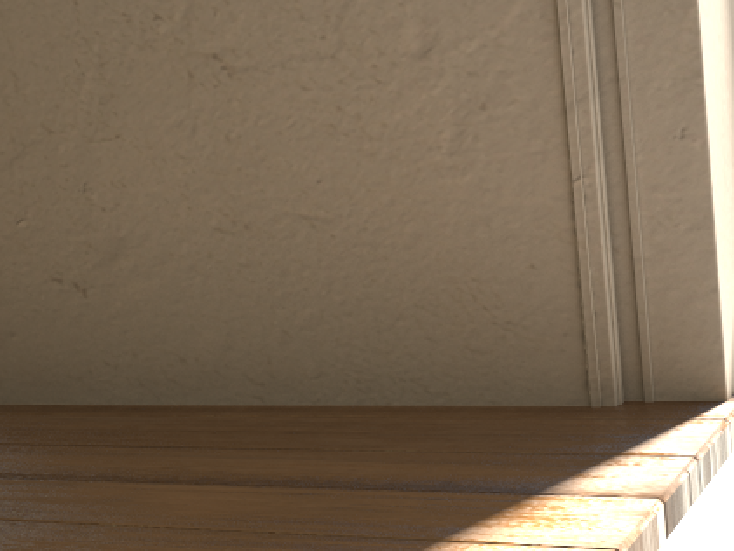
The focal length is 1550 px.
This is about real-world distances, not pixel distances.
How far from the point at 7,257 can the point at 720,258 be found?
3.33 metres

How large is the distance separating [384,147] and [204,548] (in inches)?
86.4

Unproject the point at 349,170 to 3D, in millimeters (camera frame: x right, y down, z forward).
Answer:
(-76, -445, 6535)

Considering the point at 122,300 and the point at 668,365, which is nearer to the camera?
the point at 668,365

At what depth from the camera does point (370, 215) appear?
6530 millimetres

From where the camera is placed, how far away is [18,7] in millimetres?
7079

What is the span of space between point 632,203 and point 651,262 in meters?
0.25

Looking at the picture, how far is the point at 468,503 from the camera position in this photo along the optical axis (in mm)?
5081

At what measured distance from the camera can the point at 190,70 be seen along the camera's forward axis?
22.2ft

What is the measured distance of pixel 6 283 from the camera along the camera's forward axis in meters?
7.37

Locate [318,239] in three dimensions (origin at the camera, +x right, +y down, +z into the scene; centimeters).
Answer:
(-21, -15, 665)

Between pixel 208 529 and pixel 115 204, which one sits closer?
pixel 208 529

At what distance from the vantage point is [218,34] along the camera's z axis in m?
6.68

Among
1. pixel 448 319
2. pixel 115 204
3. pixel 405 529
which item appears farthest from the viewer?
pixel 115 204

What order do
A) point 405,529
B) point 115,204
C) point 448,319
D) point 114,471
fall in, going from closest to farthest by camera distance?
1. point 405,529
2. point 114,471
3. point 448,319
4. point 115,204

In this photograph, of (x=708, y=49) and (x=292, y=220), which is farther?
(x=292, y=220)

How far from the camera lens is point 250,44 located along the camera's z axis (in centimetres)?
663

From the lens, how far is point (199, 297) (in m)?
6.94

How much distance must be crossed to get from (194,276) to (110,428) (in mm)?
779

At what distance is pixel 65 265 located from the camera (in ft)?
23.7

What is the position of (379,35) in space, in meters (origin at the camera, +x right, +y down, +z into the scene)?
(0.05, -0.99, 6.38)

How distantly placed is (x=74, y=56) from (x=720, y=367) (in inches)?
124

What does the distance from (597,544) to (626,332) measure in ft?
6.04
